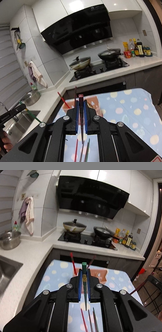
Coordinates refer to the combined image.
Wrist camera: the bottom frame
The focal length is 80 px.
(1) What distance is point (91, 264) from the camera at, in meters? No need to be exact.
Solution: 0.90 meters
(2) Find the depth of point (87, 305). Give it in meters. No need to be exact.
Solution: 0.32 meters
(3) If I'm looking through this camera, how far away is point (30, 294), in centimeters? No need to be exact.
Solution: 32 centimeters
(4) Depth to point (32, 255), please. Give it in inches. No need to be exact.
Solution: 20 inches
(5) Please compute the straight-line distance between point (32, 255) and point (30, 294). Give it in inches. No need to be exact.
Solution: 12 inches
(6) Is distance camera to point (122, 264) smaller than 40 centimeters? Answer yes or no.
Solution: No
